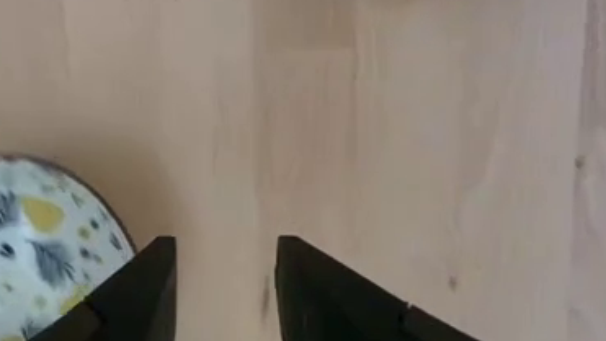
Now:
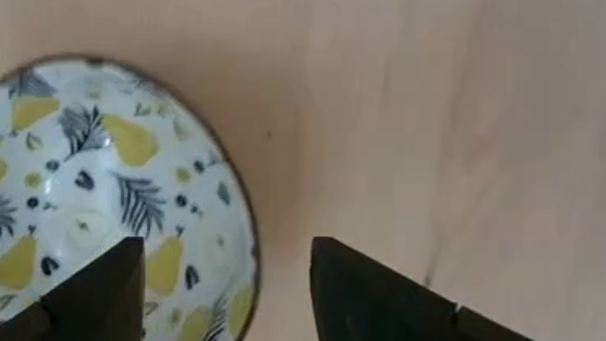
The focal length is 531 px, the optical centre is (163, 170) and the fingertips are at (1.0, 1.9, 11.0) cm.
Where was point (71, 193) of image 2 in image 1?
out of view
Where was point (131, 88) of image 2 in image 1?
[37, 174]
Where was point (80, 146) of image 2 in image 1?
[1, 223]
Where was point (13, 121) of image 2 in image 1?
out of view
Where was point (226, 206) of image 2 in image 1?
[118, 251]
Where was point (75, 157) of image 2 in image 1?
out of view
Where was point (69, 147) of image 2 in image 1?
out of view
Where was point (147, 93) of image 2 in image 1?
[49, 176]
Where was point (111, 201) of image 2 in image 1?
[30, 263]
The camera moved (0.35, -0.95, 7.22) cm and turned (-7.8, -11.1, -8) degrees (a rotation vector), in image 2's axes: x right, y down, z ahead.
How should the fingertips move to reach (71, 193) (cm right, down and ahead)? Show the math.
In image 1: out of view, so can't triangulate
Estimated depth: about 23.1 cm
Right of the camera = (x - centre x) * depth / focal length = (71 - 163) * 23.1 / 531 = -4.0 cm
Down from the camera = (y - centre y) * depth / focal length = (193 - 170) * 23.1 / 531 = 1.0 cm
Offset = (right, down, depth) - fingertips = (-4.0, 1.0, 23.1) - (1.0, 1.9, 11.0) = (-5.0, -0.9, 12.1) cm
Between the fingers? no
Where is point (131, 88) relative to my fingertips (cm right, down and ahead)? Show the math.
In image 1: (37, 174)
Lens distortion: small
Without the rotation = (37, 174) rotated by (7.8, 11.1, 8) degrees = (147, 92)
Parallax in x = 147 - 131 = 16 px
Pixels from centre = 147 - 163 = -16 px
Depth = (focal length * move right - pixels from centre * move ahead) / parallax = (531 * 0.35 - (-16) * 7.22) / 16 = (185.85 - (-115.52)) / 16 = 301.37 / 16 = 18.8 cm
Right of the camera = (x - centre x) * depth / focal length = (131 - 163) * 18.8 / 531 = -1.1 cm
Down from the camera = (y - centre y) * depth / focal length = (88 - 170) * 18.8 / 531 = -2.9 cm
Offset = (right, down, depth) - fingertips = (-1.1, -2.9, 18.8) - (1.0, 1.9, 11.0) = (-2.1, -4.8, 7.8) cm
Between the fingers? no
